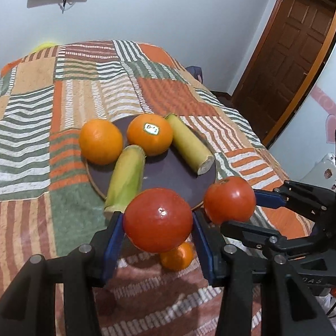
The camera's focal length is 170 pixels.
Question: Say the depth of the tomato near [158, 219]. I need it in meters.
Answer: 0.096 m, roughly.

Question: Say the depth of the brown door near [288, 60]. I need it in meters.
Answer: 1.178 m, roughly.

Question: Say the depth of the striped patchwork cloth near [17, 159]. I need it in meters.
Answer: 0.210 m, roughly.

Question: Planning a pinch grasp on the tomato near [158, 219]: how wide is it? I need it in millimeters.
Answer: My estimate is 43 mm.

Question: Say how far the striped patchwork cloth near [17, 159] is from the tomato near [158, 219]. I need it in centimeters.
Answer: Approximately 25.8 cm.

